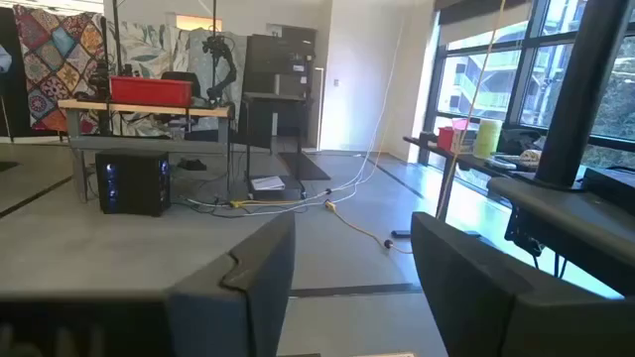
width of the red box @ (x=135, y=90) = 19cm
the red box @ (x=135, y=90) distance from lens = 250cm
